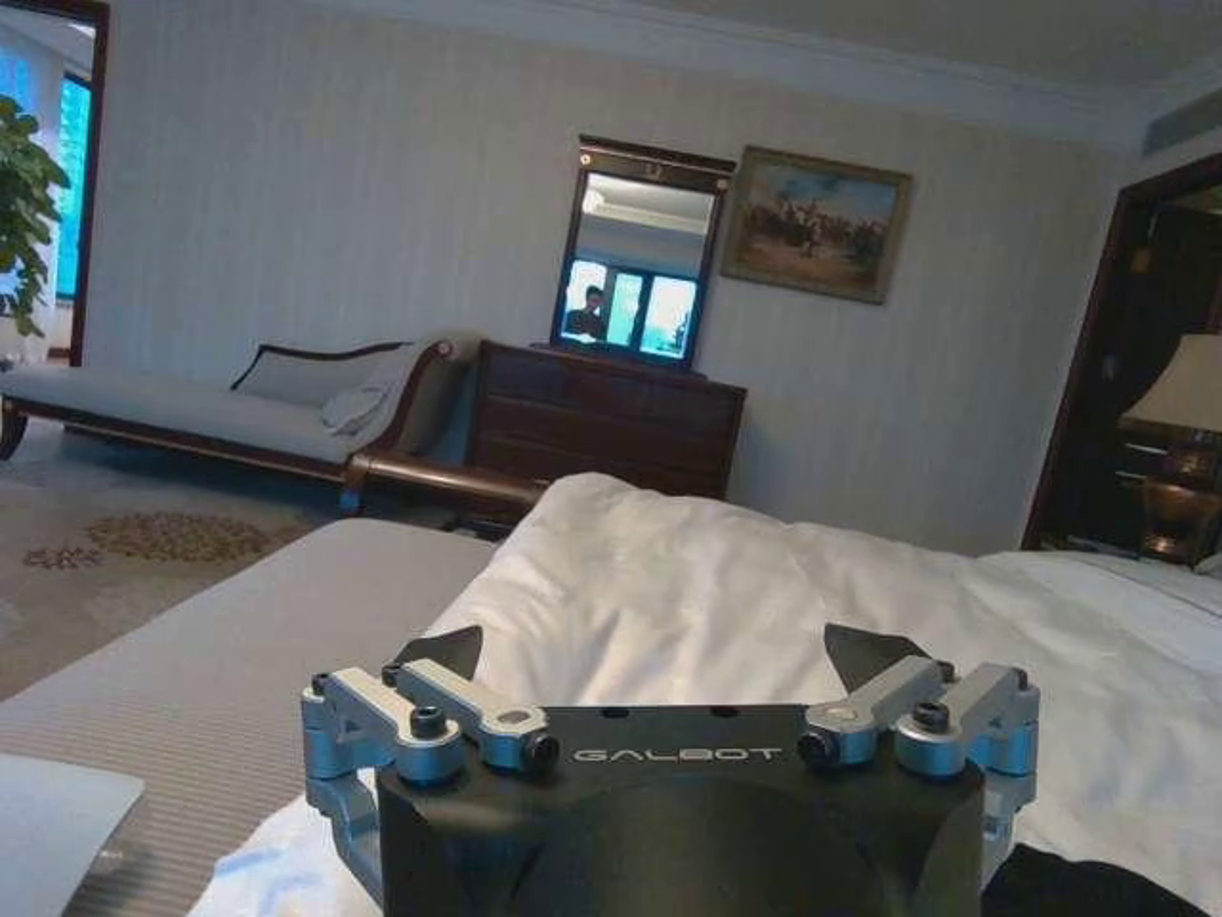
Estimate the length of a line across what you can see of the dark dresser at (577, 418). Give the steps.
True size ≈ 113.4 cm
Edge pixels: (476, 404), (735, 441)
Size in the image = sqrt((735 - 476)^2 + (441 - 404)^2) = 262 px
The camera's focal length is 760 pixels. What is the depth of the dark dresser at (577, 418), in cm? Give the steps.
Distance from the camera = focal length * true size / size in the image = 760 * 113.4 / 262 = 328.9 cm
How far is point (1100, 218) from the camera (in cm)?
351.2
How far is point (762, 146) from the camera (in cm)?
353.5
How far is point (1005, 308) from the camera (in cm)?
358.5
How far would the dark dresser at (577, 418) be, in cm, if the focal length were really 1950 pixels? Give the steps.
Distance from the camera = focal length * true size / size in the image = 1950 * 113.4 / 262 = 844.0 cm
